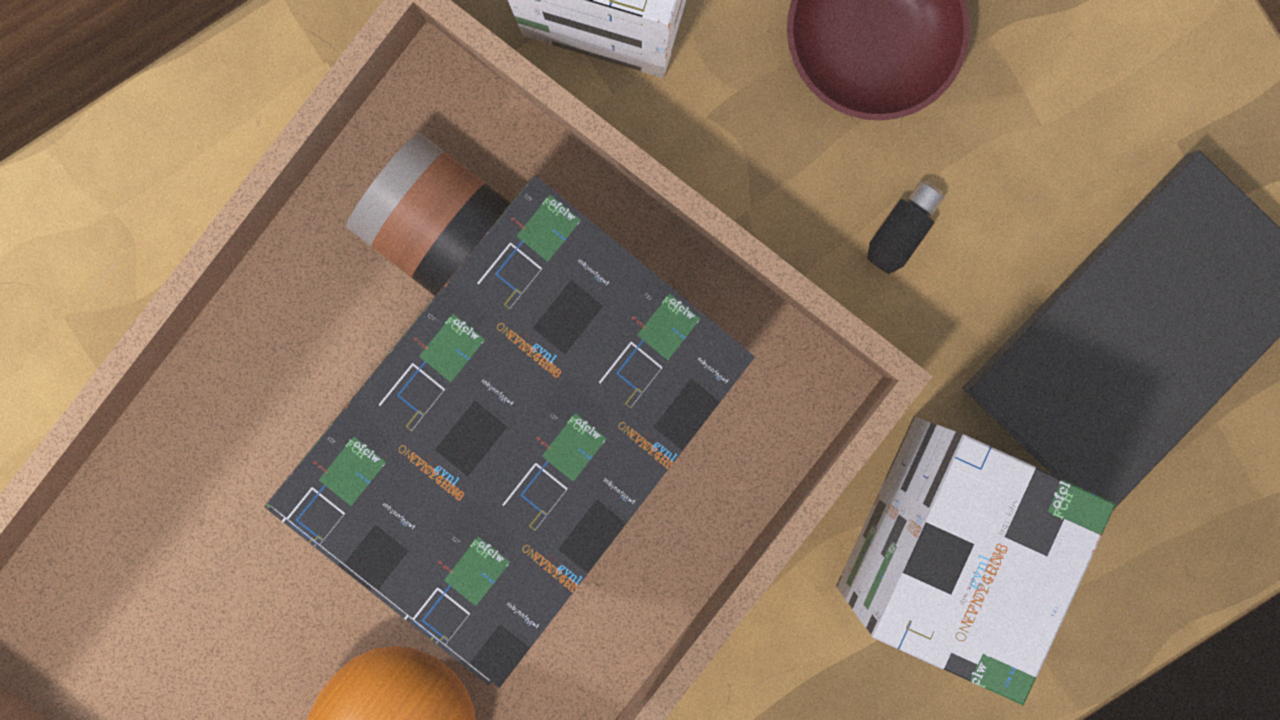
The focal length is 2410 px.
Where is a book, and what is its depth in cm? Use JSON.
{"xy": [511, 433], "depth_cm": 105.2}
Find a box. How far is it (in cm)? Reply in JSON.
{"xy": [971, 558], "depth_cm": 97.8}
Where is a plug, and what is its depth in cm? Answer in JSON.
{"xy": [904, 228], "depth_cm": 114.1}
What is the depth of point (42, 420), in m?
1.163
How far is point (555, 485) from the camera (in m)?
1.054
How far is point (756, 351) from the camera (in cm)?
115.9
